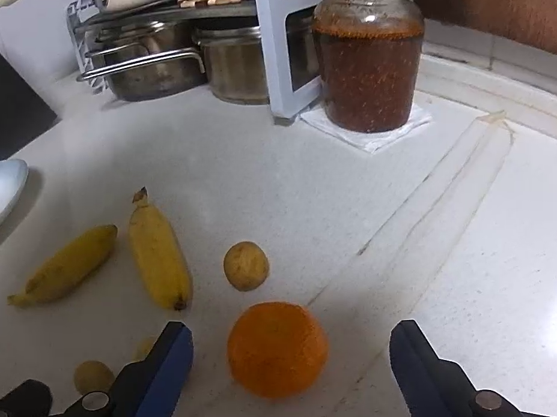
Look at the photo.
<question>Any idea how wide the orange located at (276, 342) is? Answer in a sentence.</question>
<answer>A gripper closing on the orange located at (276, 342) needs an opening of about 0.045 meters.</answer>
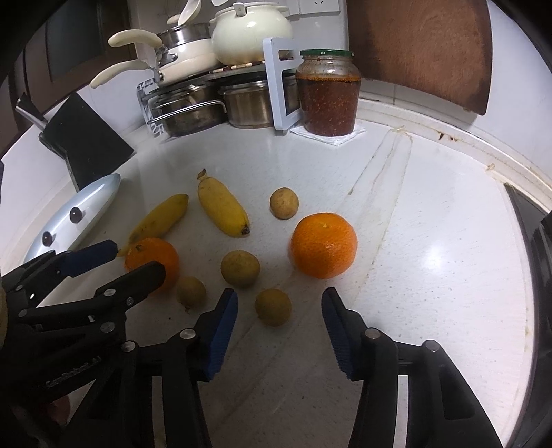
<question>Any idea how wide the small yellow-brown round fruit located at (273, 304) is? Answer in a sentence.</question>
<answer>A gripper closing on the small yellow-brown round fruit located at (273, 304) needs an opening of about 0.022 meters.</answer>
